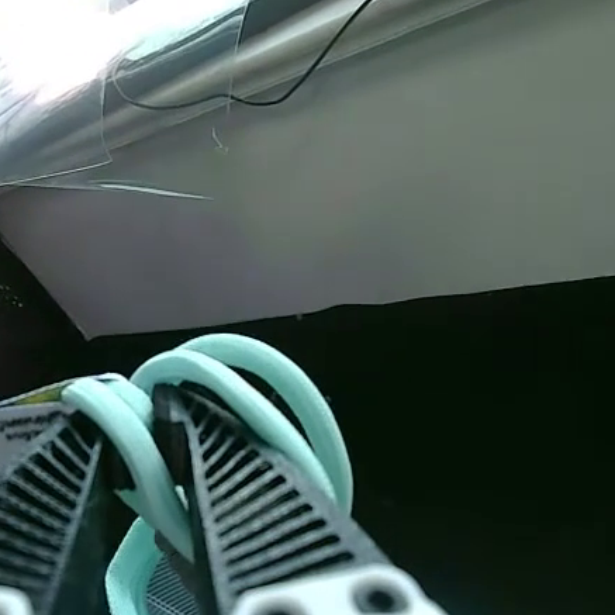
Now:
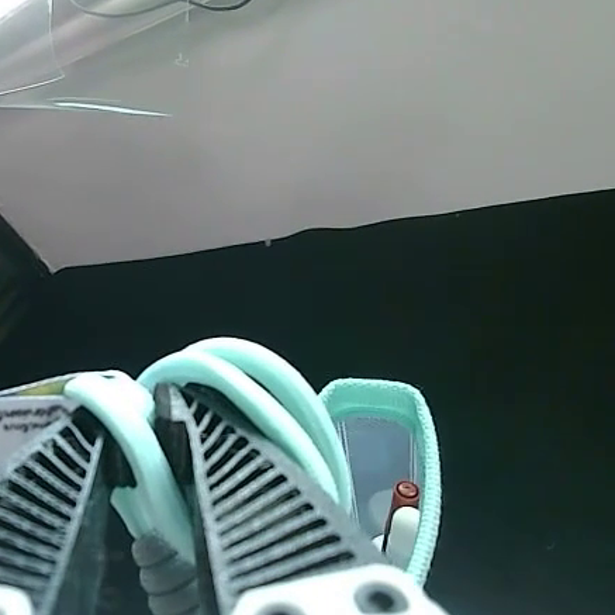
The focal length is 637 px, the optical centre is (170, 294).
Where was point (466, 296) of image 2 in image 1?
[499, 377]
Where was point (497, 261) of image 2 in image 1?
[529, 342]
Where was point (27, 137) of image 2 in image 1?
[71, 213]
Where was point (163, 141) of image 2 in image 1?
[201, 219]
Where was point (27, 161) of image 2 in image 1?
[70, 235]
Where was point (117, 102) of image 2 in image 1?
[158, 183]
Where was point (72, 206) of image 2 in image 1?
[110, 277]
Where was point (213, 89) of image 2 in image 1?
[249, 173]
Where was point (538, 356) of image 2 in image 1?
[572, 440]
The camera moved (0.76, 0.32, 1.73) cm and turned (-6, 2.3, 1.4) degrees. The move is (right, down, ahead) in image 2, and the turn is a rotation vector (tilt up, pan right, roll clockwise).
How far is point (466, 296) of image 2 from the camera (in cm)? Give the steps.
Match in image 1: (499, 377)
Lens distortion: small
Corrected for the turn = (499, 377) rotated by (6, -2.3, -1.4) degrees = (466, 301)
Parallax in y = 301 - 296 = 5 px, too small to triangulate
Depth ≈ 46.1 cm
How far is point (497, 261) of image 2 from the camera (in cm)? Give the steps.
Match in image 1: (529, 342)
Lens distortion: small
Corrected for the turn = (529, 342) rotated by (6, -2.3, -1.4) degrees = (496, 267)
Parallax in y = 267 - 261 = 6 px, too small to triangulate
Depth ≈ 46.4 cm
